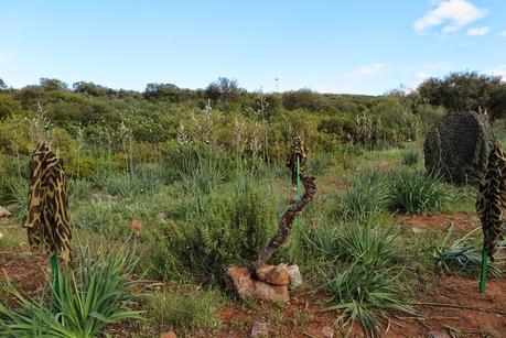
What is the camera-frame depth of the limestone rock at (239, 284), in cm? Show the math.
Edge pixels: (235, 266), (246, 299)
True size parallel to the image plane ≈ 24.3 cm
Size in pixels = √((246 − 235)² + (299 − 266)²) = 35 px
Focal length ≈ 460 px
Distance from the camera = focal length × true size ÷ size in pixels = 460 × 24.3 ÷ 35 = 319.4 cm
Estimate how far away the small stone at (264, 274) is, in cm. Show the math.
Edge pixels: (271, 264), (261, 281)
True size parallel to the image plane ≈ 14.0 cm
Size in pixels = √((271 − 261)² + (281 − 264)²) = 20 px
Distance from the camera = focal length × true size ÷ size in pixels = 460 × 14.0 ÷ 20 = 322.0 cm
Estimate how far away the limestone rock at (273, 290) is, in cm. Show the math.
Edge pixels: (253, 290), (289, 296)
True size parallel to the image plane ≈ 25.8 cm
Size in pixels = √((289 − 253)² + (296 − 290)²) = 36 px
Distance from the camera = focal length × true size ÷ size in pixels = 460 × 25.8 ÷ 36 = 329.7 cm
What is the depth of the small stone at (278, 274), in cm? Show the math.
Edge pixels: (266, 279), (288, 279)
True size parallel to the image plane ≈ 16.2 cm
Size in pixels = 288 − 266 = 22 px
Distance from the camera = focal length × true size ÷ size in pixels = 460 × 16.2 ÷ 22 = 338.7 cm
